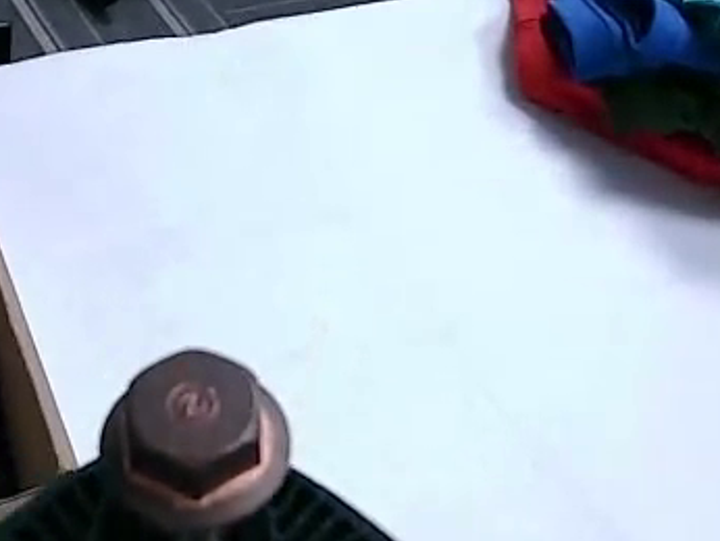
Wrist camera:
What distance separates the spot at 288,315 from the spot at 641,400 (centimetres)? Leave out the unit.

13.4

How far into the scene is the spot at 446,319, counting from the camera (centimetres)? Leave out the unit.

37.0

Guess how far the spot at 346,275 is from the lens. Give it in centimetres. Leave out the unit.

37.5

How much distance lies between the spot at 446,319 and the spot at 244,471, point to point (centimetres)? Leave out the unit.

26.2

How much farther away does the spot at 504,7 sit than the spot at 244,471 (centimetres)? Leave out the unit.

42.8

